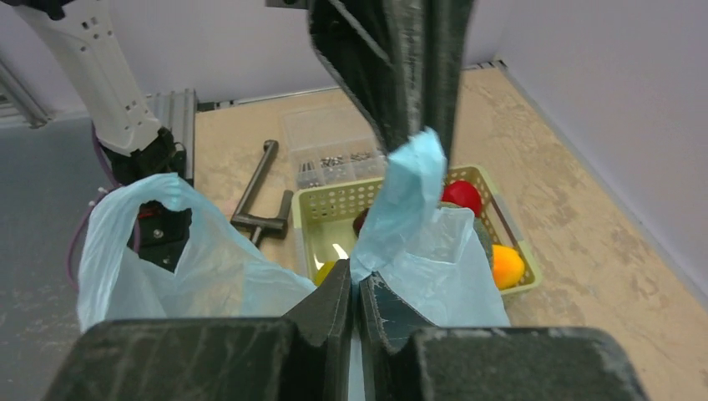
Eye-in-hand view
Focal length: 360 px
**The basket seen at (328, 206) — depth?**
About 56.1 cm.

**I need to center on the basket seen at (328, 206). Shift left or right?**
Left.

